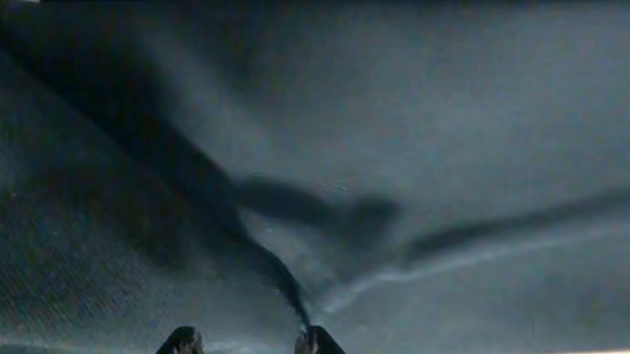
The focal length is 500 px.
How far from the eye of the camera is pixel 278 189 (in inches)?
5.67

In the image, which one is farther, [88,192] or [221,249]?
[221,249]

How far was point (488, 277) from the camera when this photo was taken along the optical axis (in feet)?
0.58

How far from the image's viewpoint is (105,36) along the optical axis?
0.375 feet

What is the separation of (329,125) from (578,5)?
7.1cm

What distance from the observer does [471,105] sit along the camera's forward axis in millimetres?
146

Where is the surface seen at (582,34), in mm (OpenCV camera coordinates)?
(71, -38, 144)

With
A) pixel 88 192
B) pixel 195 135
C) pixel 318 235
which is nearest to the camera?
pixel 88 192

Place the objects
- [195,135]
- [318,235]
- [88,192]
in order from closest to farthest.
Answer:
[88,192] → [195,135] → [318,235]

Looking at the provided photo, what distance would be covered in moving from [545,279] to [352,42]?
0.366 feet

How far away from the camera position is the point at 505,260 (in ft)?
0.58

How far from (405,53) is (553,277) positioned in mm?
102

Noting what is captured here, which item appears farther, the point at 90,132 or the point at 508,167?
the point at 508,167

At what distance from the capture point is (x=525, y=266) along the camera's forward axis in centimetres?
17.9

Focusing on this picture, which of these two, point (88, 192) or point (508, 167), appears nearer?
point (88, 192)

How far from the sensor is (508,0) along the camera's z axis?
0.14 m

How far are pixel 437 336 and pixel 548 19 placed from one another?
0.358 feet

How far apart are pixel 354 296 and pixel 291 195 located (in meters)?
0.04

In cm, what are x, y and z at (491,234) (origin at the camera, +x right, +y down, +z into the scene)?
(5.5, 1.8, 16.8)

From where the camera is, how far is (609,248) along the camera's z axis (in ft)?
0.60

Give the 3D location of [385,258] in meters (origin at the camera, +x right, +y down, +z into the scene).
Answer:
(0.021, 0.025, 0.160)

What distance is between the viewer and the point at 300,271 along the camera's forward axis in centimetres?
15.5
